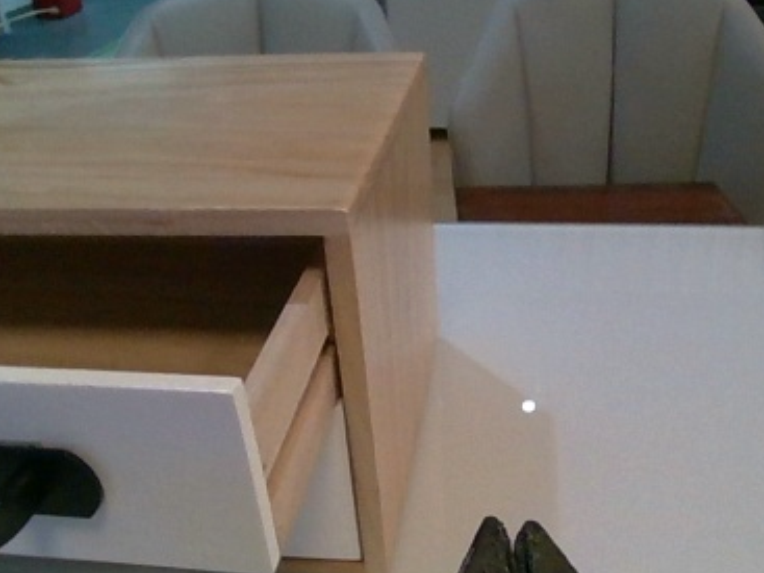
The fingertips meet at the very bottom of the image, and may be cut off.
How far are the gripper fingertips from the drawer located at <221, 436>? That's about 16.8 cm.
